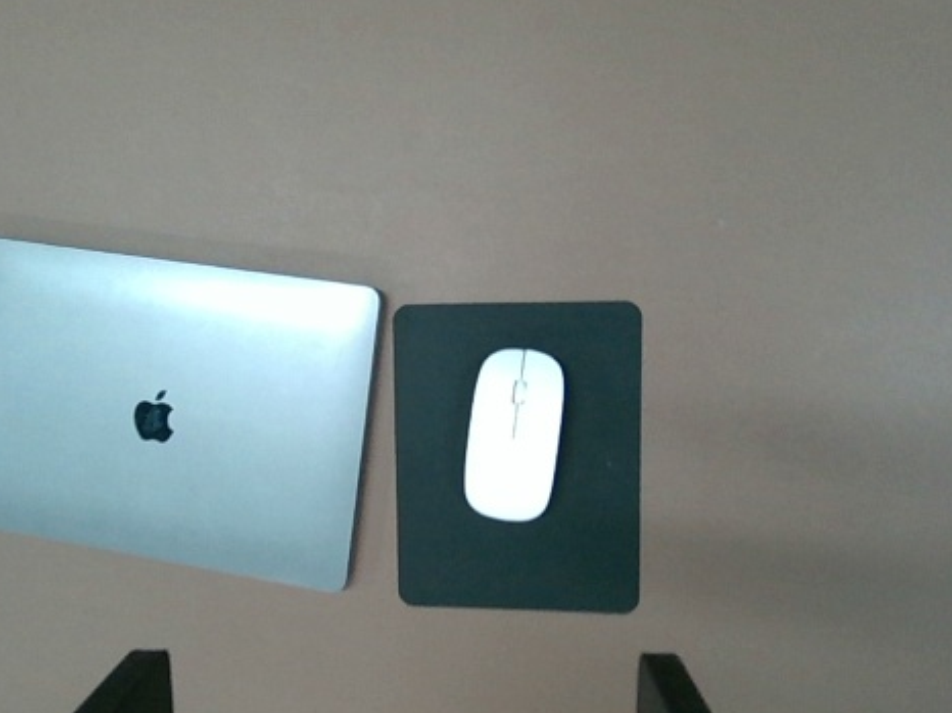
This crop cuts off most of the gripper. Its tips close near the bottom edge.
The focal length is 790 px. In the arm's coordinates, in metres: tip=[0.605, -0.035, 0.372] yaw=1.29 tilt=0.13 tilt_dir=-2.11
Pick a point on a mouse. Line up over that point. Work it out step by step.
Mouse: pixel (513, 446)
Where the gripper would land: (510, 459)
Gap right in the picture ≈ 0.003 m
Gap up in the picture ≈ 0.008 m
Picture right, in the arm's axes = (cos(yaw), sin(yaw)) = (cos(1.29), sin(1.29)) = (0.277, 0.961)
Picture up, in the arm's axes = (-sin(yaw), cos(yaw)) = (-0.961, 0.277)
Move = gap right · picture right + gap up · picture up = 0.003 · (0.277, 0.961) + 0.008 · (-0.961, 0.277) = (-0.007, 0.005) m
Goal = tip + move = (0.605, -0.035) + (-0.007, 0.005) = (0.598, -0.030) m
Distance to move = √((-0.007)² + 0.005²) = 0.009 m
Lined up before moving (within 0.02 m)? 0.009 < 0.02, so yes
